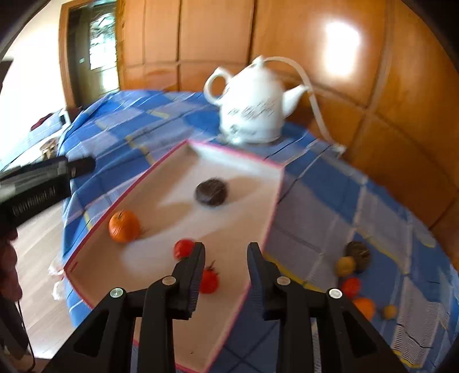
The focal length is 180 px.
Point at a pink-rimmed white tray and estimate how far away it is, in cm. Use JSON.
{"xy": [274, 201], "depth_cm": 22.7}
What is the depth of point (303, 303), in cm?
6.1
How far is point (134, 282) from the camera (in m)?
0.162
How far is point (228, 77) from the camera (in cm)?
33.1
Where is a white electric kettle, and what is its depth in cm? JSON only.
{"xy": [252, 106], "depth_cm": 31.1}
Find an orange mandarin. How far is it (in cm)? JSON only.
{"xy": [123, 226], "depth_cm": 17.4}
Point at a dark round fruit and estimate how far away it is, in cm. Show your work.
Position in the image: (211, 192)
Edge pixels: (194, 192), (227, 192)
Size in the image = 227 - 194 = 33 px
True size ≈ 4.5 cm
Depth = focal length × true size / size in the image = 180 × 4.5 / 33 = 24.5 cm
